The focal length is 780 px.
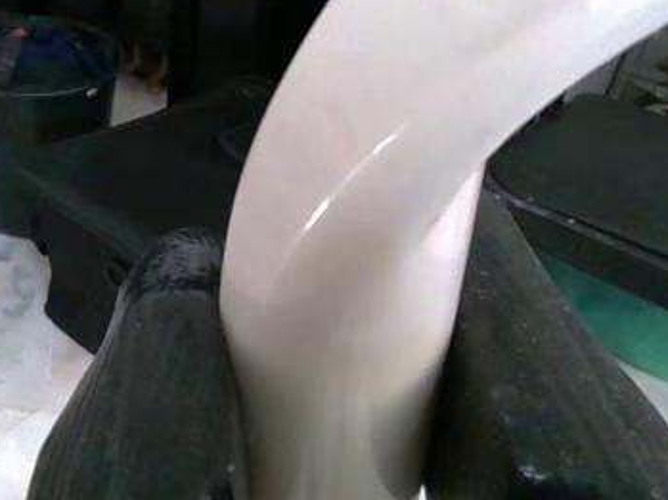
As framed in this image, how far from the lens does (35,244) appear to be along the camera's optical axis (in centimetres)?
117.2

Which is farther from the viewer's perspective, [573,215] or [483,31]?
[573,215]

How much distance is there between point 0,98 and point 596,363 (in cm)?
109.2

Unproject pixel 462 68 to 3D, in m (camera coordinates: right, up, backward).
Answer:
(0.011, 0.016, -0.072)

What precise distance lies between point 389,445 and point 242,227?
25 millimetres

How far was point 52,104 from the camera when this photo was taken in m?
1.036

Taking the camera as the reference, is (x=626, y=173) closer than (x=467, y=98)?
No

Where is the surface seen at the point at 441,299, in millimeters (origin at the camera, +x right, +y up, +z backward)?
(8, -4, -64)

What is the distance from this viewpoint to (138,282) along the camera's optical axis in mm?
78

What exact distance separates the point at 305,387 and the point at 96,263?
89.5 centimetres

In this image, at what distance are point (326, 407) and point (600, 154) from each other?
89.0 cm

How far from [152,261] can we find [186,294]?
1.1cm

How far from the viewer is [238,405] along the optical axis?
66 millimetres

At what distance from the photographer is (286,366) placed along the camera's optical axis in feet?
0.212

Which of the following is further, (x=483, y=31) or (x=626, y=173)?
(x=626, y=173)

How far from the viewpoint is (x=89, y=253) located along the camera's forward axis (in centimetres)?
91.6

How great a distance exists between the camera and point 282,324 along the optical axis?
0.205 feet

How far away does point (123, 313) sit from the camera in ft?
0.240

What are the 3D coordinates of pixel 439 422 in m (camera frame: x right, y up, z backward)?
(0.009, -0.016, -0.072)

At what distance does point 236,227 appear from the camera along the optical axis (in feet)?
0.218
